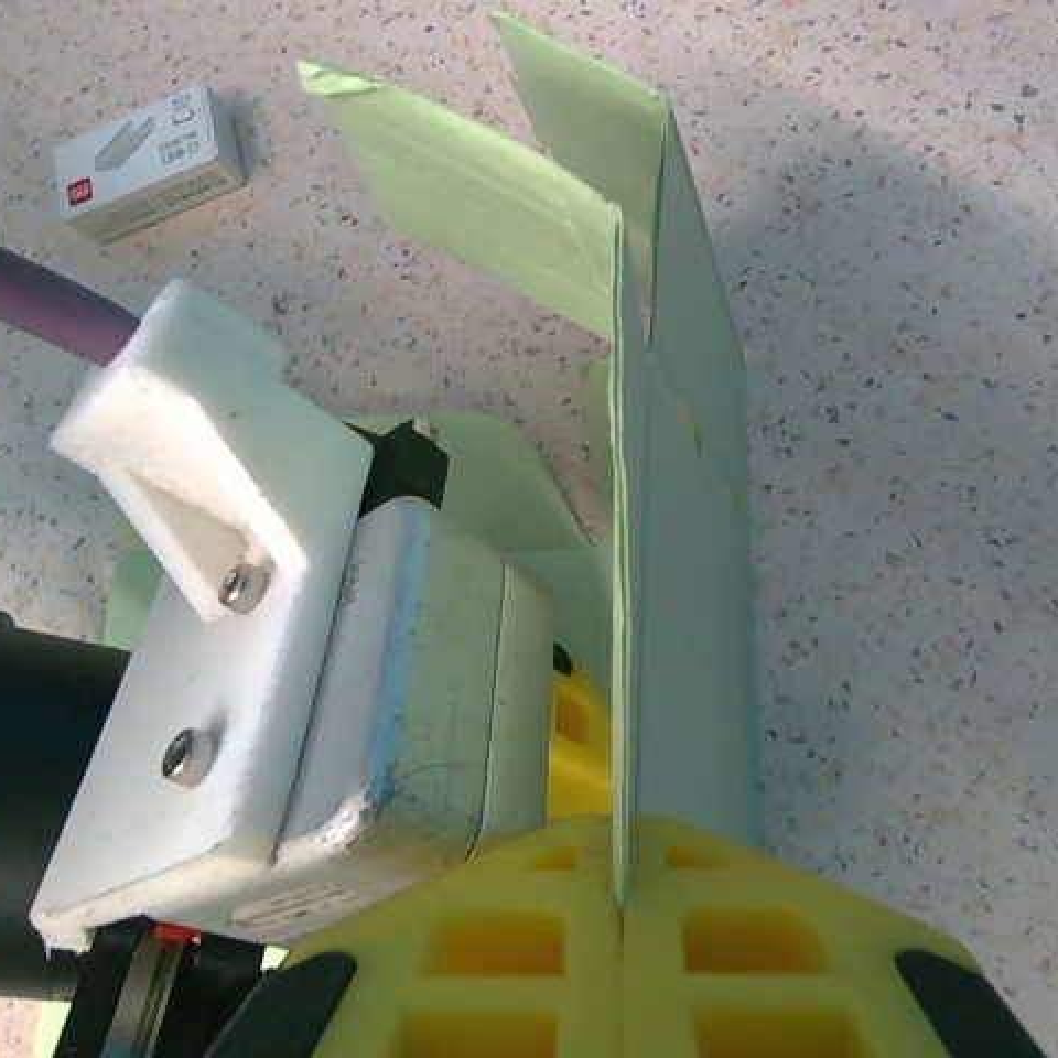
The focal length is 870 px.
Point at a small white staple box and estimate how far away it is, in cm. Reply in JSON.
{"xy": [137, 170], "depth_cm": 26.7}
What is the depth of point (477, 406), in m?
0.241
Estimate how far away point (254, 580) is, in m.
0.102
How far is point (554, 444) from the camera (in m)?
0.233
